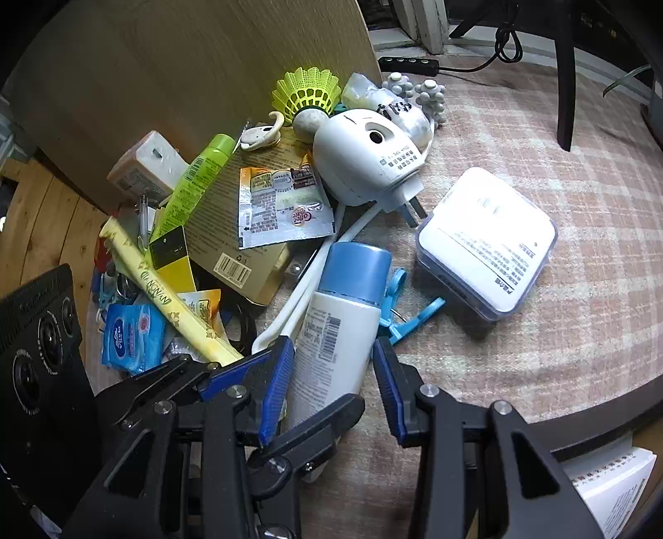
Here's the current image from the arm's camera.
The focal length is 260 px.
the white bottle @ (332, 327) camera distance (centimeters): 11
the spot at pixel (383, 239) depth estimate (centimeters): 17
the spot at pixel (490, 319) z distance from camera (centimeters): 12
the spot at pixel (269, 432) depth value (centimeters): 7
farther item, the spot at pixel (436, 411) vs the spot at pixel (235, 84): spot at pixel (235, 84)
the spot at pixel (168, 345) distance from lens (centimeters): 16
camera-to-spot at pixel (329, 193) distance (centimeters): 16
